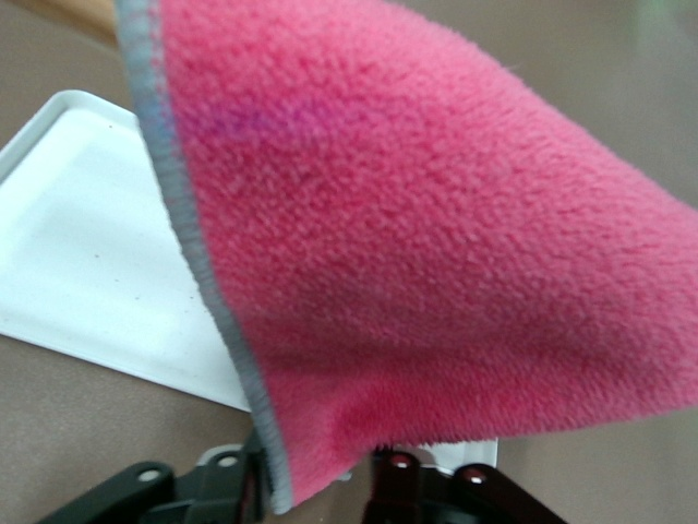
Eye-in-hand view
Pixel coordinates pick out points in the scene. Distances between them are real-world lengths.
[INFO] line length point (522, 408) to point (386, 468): 4.5 cm
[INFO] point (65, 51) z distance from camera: 19.8 cm
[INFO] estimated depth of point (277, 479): 11.5 cm
